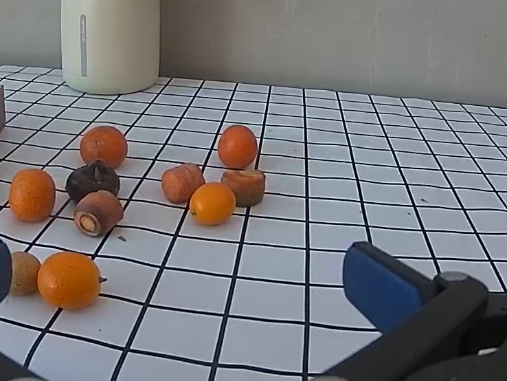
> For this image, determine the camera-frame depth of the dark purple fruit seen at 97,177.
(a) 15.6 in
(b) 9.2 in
a
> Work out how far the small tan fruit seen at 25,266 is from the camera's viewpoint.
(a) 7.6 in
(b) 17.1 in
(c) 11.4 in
c
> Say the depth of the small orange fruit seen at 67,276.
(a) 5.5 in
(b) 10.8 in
b
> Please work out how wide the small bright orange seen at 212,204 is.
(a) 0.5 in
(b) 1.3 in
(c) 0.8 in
b
